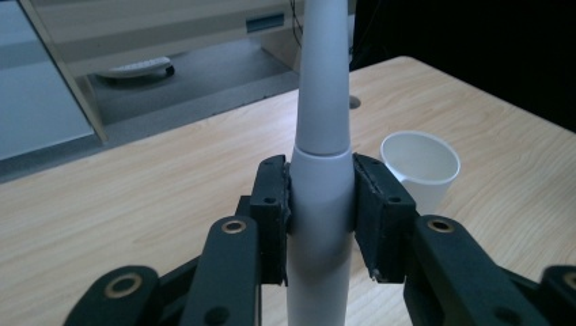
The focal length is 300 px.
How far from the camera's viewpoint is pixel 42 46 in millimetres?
1071

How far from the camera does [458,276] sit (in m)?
0.054

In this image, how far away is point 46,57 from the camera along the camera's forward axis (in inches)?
43.06

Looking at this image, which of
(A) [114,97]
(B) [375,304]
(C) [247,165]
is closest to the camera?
(B) [375,304]

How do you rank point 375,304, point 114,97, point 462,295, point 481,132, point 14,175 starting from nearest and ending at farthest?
point 462,295 → point 375,304 → point 481,132 → point 14,175 → point 114,97

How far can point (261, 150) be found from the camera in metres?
0.438

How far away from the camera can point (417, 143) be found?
31.6 cm

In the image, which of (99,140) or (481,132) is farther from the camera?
(99,140)

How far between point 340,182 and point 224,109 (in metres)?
1.542

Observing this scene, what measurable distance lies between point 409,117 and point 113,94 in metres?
1.697

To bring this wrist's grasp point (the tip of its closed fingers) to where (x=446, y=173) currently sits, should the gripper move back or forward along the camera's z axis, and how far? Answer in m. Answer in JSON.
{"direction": "forward", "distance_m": 0.180}

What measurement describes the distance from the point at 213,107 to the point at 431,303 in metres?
1.594

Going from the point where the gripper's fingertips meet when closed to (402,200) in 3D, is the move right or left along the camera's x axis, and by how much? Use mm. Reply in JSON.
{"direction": "right", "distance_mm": 20}

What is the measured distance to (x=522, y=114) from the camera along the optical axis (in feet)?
1.659

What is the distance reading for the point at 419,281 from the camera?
70mm

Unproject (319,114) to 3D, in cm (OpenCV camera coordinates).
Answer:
(0.9, -1.4, 8.3)

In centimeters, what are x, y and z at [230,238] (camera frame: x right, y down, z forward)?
(-1.3, 1.7, 6.6)

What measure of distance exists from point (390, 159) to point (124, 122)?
1486mm

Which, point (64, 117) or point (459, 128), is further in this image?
point (64, 117)

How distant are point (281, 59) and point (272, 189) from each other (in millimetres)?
2005

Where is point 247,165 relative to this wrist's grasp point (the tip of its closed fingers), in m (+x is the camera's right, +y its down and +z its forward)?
(-0.066, -0.005, 0.302)

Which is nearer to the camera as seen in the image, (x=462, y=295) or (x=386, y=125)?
(x=462, y=295)

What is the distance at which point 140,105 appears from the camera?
1582 millimetres

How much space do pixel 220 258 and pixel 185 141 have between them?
420 millimetres

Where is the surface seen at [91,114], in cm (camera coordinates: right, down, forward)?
(-84.3, -20.8, 125.5)

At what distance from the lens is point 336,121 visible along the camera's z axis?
84 millimetres

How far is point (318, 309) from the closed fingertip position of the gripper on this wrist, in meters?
0.050
